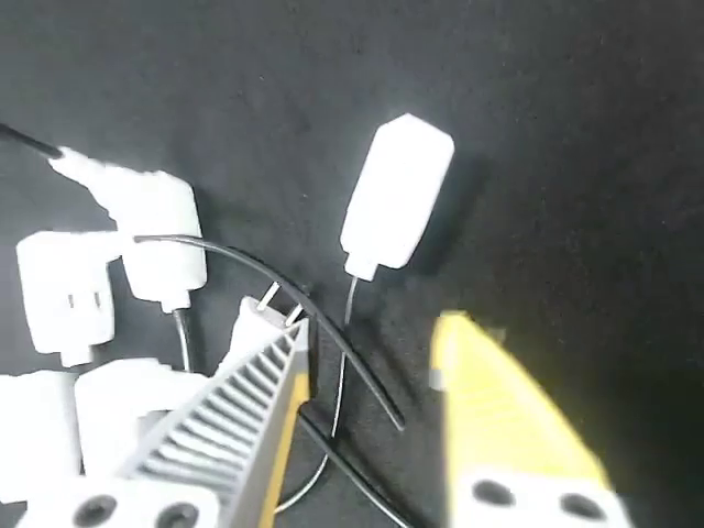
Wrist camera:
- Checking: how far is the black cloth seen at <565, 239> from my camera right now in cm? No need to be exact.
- 18 centimetres.
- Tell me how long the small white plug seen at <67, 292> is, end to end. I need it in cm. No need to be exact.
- 6 centimetres.
